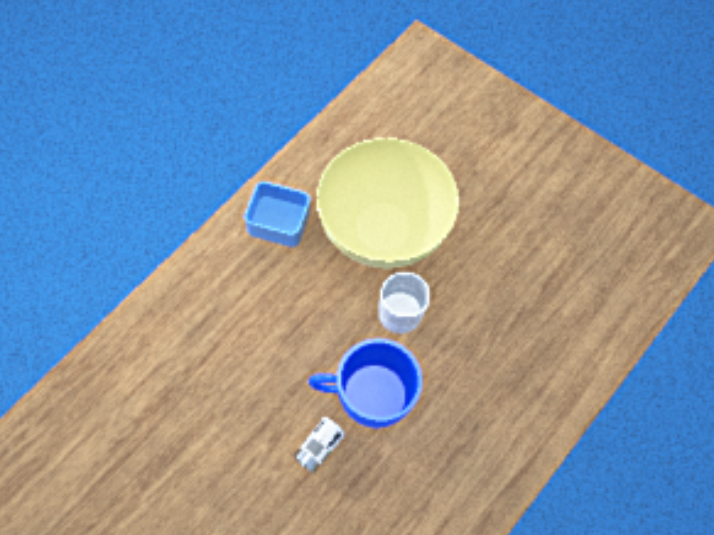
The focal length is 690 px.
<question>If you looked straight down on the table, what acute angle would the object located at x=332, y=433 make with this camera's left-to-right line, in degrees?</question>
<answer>52</answer>
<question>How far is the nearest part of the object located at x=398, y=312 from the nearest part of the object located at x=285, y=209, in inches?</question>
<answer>6</answer>
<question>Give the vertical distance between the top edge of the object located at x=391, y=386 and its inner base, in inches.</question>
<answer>3</answer>
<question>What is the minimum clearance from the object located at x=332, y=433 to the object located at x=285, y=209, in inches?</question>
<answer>10</answer>
